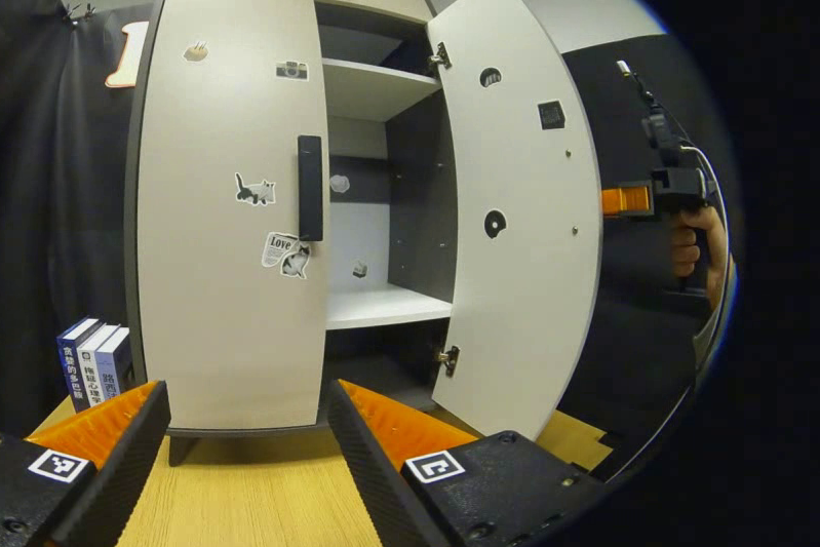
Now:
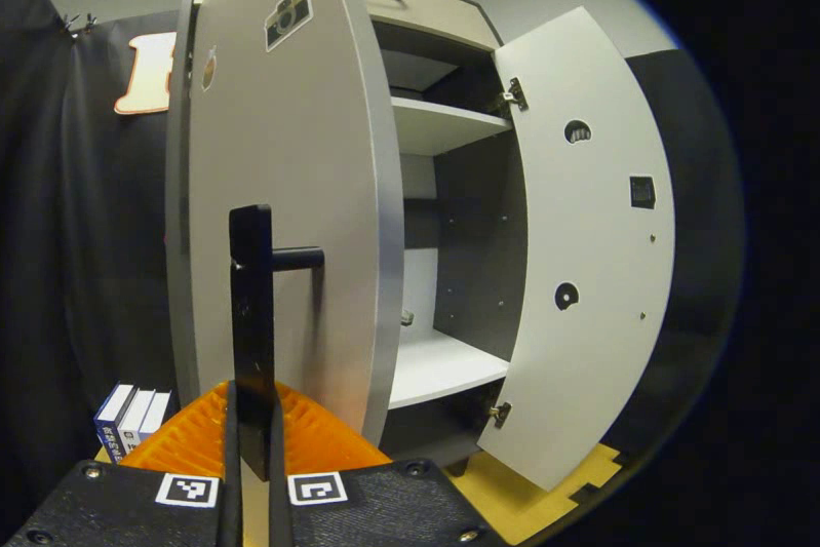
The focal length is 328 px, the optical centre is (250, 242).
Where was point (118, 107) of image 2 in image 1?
[108, 81]
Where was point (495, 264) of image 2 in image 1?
[434, 209]
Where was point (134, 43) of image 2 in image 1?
[127, 29]
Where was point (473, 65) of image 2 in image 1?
[415, 39]
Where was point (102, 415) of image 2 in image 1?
[65, 336]
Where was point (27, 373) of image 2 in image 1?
[7, 309]
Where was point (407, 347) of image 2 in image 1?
[360, 293]
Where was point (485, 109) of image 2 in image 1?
[420, 72]
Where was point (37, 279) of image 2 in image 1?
[26, 226]
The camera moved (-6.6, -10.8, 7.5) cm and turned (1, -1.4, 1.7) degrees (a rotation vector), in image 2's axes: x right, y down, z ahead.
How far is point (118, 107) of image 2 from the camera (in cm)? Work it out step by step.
Same point in image 1: (108, 81)
Lens distortion: too large to triangulate
Depth ≈ 70.9 cm
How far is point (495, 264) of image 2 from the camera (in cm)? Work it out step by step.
Same point in image 1: (434, 209)
Lens distortion: too large to triangulate
Depth ≈ 42.9 cm
